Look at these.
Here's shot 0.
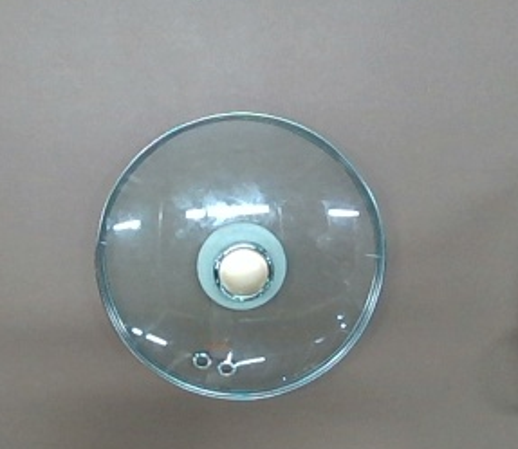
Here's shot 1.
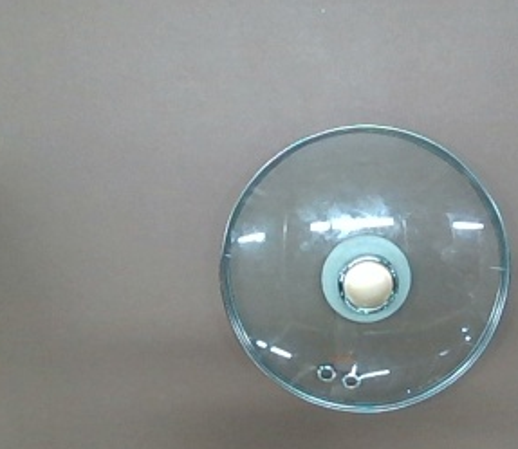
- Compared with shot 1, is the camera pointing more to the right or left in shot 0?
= right
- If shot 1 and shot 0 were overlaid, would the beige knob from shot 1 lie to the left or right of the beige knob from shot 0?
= right
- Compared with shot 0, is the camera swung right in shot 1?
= no
